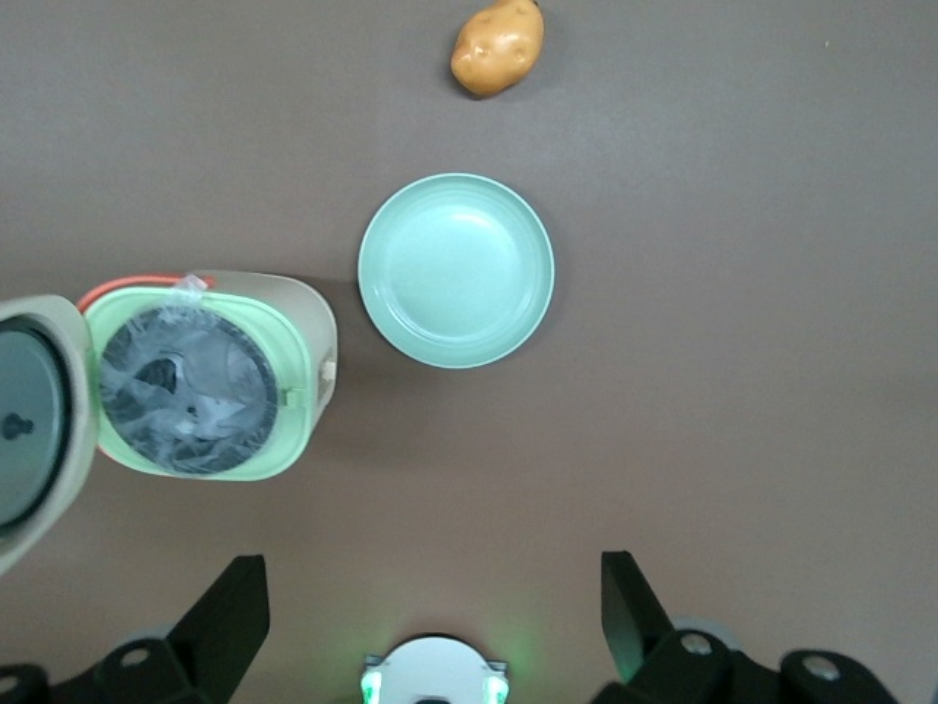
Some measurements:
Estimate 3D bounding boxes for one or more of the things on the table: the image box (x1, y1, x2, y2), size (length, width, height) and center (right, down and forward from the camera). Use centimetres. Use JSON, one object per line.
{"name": "turquoise plate", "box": [359, 173, 554, 368], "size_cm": [19.4, 19.3, 1.9], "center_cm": [-1.3, -8.3, 58.9]}

